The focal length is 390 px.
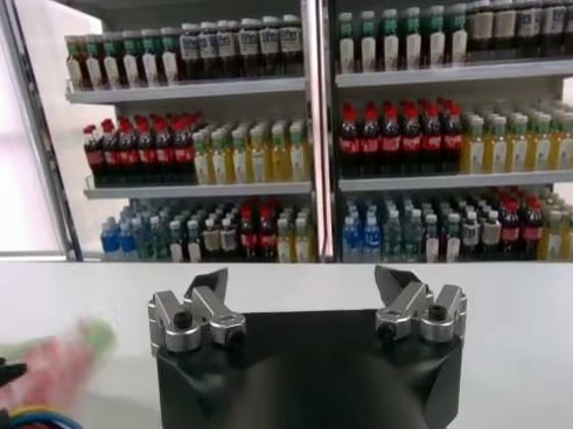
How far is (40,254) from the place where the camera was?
100.13 inches

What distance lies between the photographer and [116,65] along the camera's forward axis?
1436mm

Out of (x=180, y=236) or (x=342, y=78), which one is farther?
(x=180, y=236)

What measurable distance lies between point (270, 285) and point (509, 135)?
3.676 feet

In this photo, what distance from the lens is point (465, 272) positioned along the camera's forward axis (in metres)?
0.540

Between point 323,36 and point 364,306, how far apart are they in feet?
3.185

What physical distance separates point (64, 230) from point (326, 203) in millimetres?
1852

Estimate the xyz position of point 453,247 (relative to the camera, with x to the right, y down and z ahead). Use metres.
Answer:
(0.610, 0.121, 1.369)

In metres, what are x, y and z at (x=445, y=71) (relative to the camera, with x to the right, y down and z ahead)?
(0.517, -0.464, 1.225)

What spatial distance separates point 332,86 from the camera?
1.268m

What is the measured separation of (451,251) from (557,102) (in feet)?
2.428

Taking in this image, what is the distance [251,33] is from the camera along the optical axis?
4.374 ft

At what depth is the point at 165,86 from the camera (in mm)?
1437

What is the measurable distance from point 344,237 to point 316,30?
0.703 meters

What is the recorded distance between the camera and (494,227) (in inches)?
52.08

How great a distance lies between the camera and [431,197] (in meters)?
1.582

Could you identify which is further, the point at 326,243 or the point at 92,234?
the point at 92,234

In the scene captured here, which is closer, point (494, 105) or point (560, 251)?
point (560, 251)

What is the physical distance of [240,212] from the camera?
153.4cm

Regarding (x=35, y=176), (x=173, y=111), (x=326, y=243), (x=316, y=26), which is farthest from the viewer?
(x=35, y=176)

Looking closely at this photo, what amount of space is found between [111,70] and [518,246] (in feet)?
5.284

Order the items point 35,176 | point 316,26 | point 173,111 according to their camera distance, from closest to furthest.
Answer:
1. point 316,26
2. point 173,111
3. point 35,176

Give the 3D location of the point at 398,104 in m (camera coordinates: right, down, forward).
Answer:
(0.464, -0.454, 1.570)
